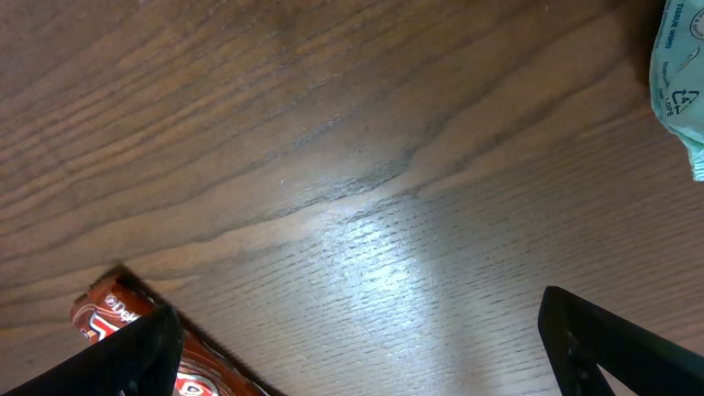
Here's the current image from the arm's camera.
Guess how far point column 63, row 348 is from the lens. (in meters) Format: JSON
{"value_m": 0.246}
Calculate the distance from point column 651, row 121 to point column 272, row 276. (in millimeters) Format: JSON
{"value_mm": 204}
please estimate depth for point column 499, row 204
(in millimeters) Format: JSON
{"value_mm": 180}
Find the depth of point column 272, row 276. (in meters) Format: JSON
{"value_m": 0.208}
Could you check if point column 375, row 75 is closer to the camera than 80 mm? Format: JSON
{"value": false}
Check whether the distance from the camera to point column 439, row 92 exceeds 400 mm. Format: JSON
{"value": false}
